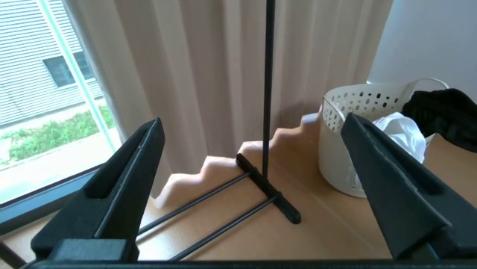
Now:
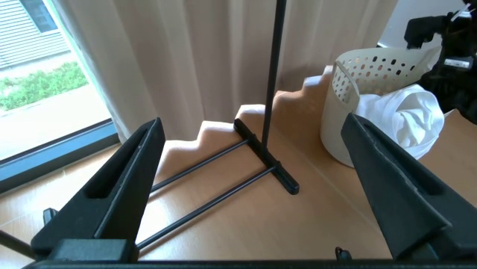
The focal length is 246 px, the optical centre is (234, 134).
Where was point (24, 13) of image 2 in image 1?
[45, 71]
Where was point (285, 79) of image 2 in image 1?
[283, 116]
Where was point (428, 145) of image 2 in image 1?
hidden
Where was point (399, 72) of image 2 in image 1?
[385, 104]
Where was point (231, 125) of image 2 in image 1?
[233, 160]
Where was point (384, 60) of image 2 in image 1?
[370, 94]
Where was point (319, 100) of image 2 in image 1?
[316, 135]
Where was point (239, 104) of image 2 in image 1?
[241, 141]
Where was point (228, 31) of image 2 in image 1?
[227, 78]
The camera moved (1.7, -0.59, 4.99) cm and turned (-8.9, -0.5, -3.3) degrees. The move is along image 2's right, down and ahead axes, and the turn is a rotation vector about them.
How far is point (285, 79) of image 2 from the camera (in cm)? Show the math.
Match in image 1: (283, 116)
Lens distortion: small
Corrected for the turn = (283, 116) rotated by (8.9, 0.5, 3.3) degrees = (288, 80)
Parallax in x = 288 - 285 = 3 px, too small to triangulate
Estimated depth: about 113.8 cm
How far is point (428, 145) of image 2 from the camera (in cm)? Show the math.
Match in image 1: hidden, so can't triangulate
Estimated depth: about 67.5 cm
